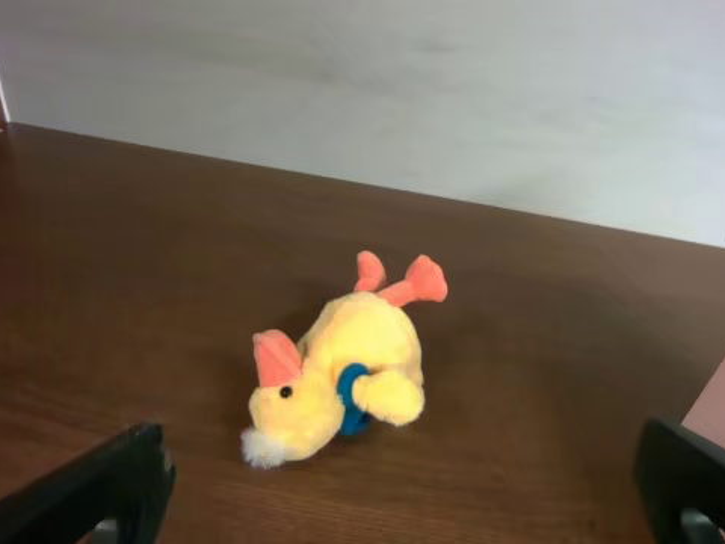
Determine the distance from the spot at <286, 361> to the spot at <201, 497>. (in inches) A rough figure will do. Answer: Best guess: 3 in.
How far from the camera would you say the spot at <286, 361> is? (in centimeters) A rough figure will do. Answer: About 27 cm.
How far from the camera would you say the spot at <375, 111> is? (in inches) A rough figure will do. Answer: About 23 in from the camera.
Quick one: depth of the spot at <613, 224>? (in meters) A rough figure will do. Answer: That's 0.59 m.
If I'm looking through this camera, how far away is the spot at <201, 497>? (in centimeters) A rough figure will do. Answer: I'd say 25 cm.
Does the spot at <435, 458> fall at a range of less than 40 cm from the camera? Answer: yes
